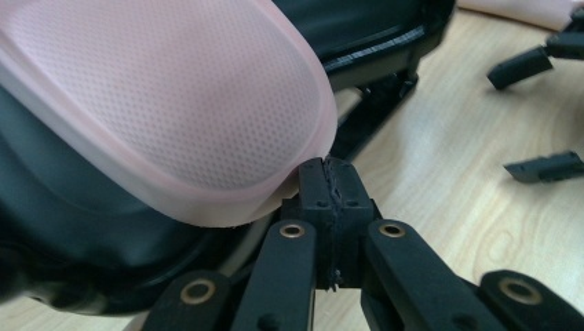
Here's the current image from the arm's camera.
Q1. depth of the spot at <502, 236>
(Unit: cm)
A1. 20.8cm

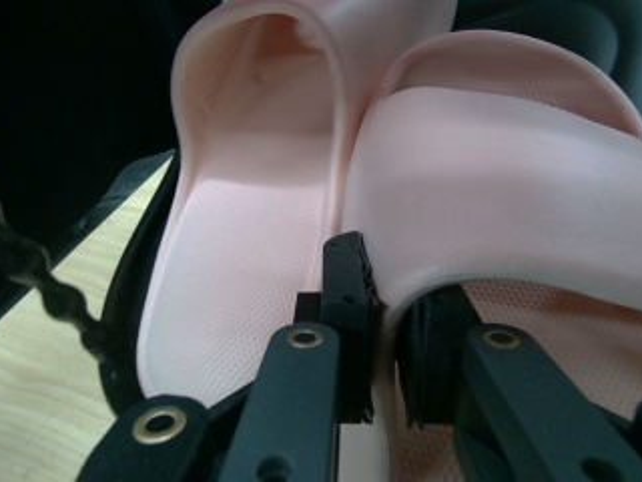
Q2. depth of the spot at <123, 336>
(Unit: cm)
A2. 22.6cm

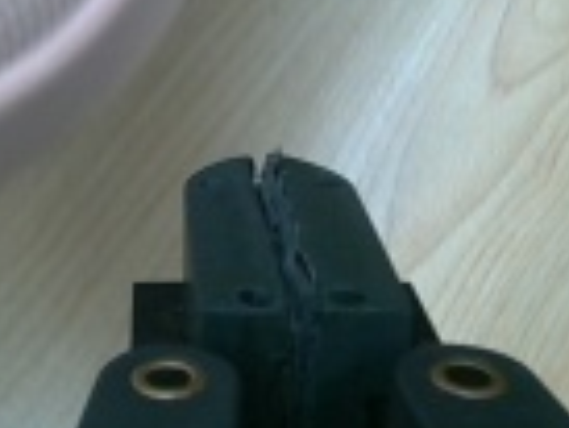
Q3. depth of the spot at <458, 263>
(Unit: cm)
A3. 21.0cm

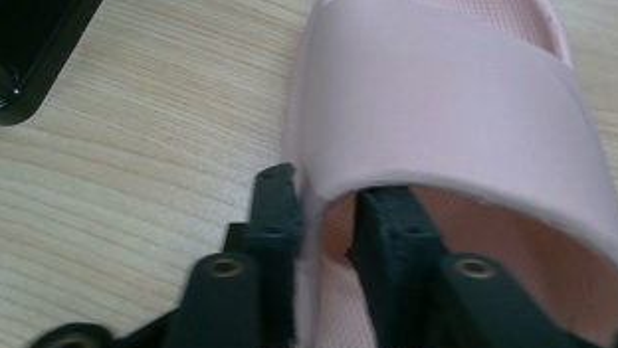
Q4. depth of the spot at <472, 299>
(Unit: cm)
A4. 6.3cm

